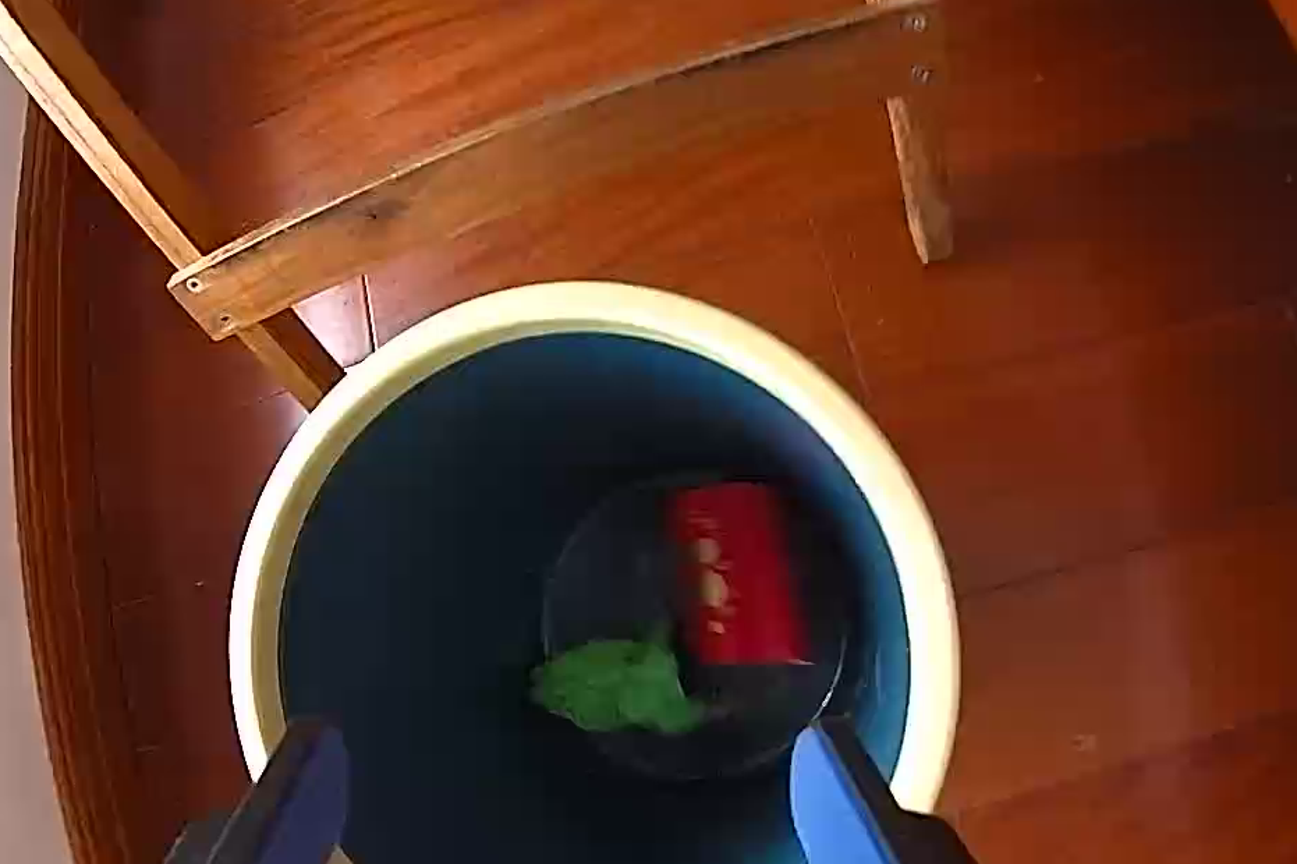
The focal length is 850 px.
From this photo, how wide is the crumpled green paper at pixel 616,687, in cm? about 5.2 cm
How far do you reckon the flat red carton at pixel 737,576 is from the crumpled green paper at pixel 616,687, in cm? about 8.9 cm
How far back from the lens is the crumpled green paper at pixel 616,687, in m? about 0.455 m
